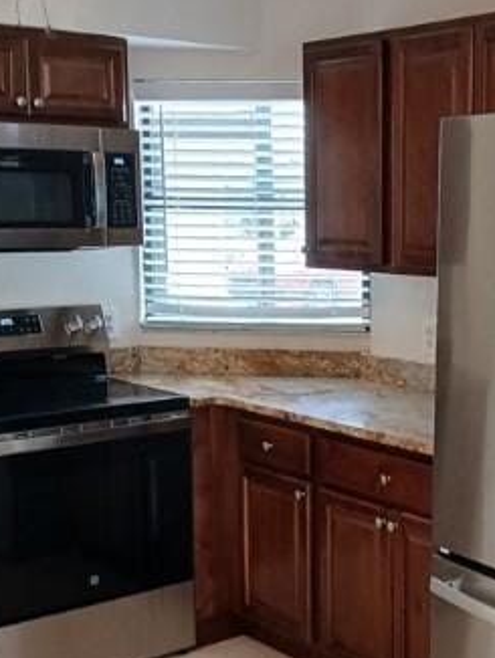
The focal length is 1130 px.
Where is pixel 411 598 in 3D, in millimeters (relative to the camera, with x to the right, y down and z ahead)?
(493, 815, 3337)

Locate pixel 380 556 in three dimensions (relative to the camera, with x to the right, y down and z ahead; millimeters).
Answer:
(410, 702, 3426)

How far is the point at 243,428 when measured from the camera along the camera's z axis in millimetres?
3990

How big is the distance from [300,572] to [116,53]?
6.34ft

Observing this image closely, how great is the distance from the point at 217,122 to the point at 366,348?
3.56 ft

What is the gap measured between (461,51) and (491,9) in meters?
0.45

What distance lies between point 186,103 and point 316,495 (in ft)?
5.86

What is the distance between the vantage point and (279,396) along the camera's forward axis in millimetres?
3995

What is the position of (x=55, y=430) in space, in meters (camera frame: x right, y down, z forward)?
(-0.61, 0.33, 3.67)

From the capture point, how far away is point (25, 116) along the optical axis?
3.96 m

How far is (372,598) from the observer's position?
11.4 ft

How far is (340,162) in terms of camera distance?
395cm

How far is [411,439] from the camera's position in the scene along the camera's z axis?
3247mm

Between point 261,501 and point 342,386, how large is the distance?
573 millimetres

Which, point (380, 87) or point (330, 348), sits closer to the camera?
point (380, 87)

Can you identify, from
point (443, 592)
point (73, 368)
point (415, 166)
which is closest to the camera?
point (443, 592)

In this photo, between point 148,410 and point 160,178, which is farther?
point 160,178

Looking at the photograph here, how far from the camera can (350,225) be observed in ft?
12.9

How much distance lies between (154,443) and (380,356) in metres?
1.00

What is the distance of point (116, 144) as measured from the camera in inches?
161

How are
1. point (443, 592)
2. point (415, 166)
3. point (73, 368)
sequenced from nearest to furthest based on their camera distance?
point (443, 592)
point (415, 166)
point (73, 368)

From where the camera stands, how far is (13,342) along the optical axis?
4.27m
